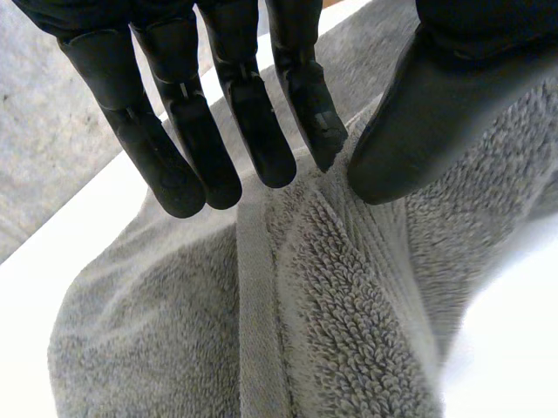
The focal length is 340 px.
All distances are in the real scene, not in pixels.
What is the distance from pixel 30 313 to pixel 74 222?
6.54 inches

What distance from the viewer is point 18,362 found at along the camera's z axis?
29.7 cm

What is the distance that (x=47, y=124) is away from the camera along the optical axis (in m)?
0.552

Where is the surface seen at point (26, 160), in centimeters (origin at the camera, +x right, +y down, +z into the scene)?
(-39.4, -8.0, 52.7)

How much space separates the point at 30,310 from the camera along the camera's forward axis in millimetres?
356

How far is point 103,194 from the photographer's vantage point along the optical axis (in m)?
0.521

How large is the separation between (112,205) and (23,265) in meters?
0.141

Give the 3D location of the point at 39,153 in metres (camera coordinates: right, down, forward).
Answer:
(-0.384, -0.093, 0.542)

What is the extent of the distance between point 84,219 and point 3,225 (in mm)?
137

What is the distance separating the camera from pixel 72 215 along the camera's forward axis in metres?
0.513

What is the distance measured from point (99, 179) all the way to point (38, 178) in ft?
0.285

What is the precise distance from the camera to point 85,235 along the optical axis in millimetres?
437

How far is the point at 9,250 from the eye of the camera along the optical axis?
0.505 m

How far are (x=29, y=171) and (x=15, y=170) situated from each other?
0.018 meters

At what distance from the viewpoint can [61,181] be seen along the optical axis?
56.6 centimetres

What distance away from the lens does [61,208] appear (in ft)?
1.840

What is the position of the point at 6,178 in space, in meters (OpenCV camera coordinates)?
(-0.408, -0.051, 0.506)

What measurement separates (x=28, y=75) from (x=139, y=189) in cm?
27.7
